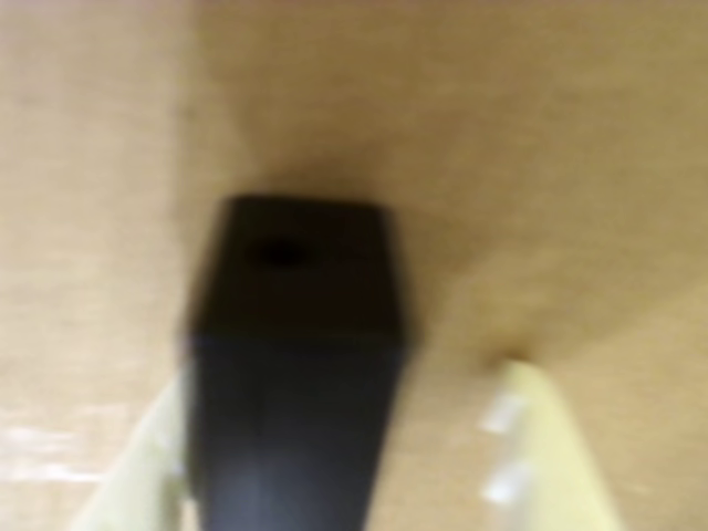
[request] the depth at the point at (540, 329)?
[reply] 10.8 centimeters
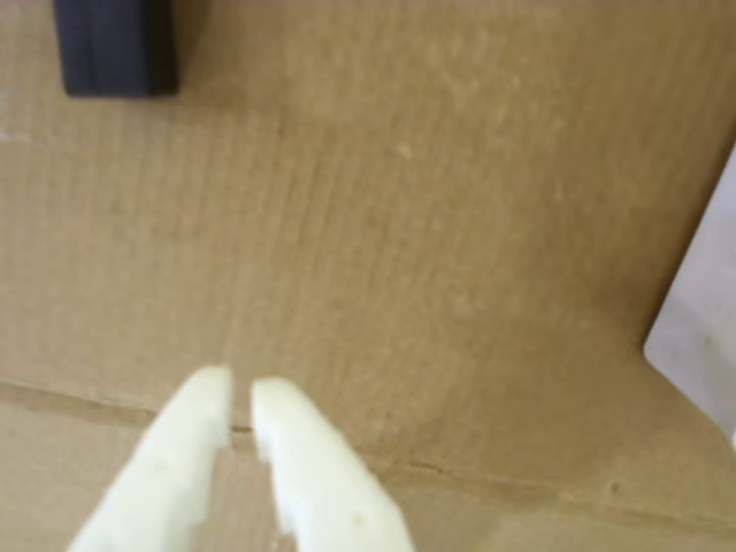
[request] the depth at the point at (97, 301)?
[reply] 21.4 centimeters
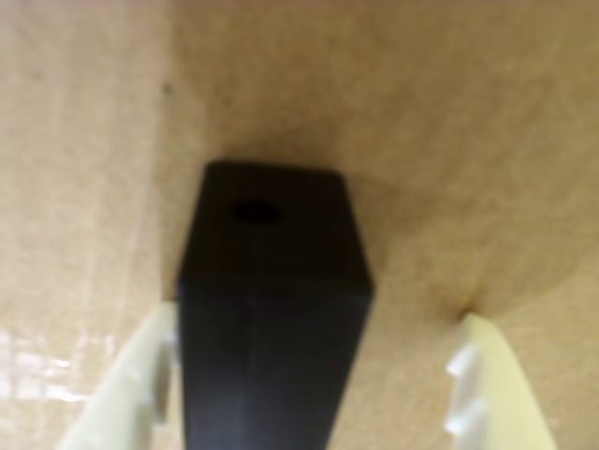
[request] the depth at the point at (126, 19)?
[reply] 7.5 centimeters
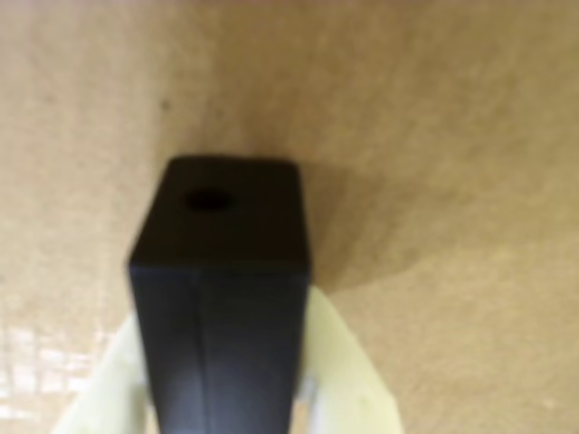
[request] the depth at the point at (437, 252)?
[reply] 10.8 centimeters
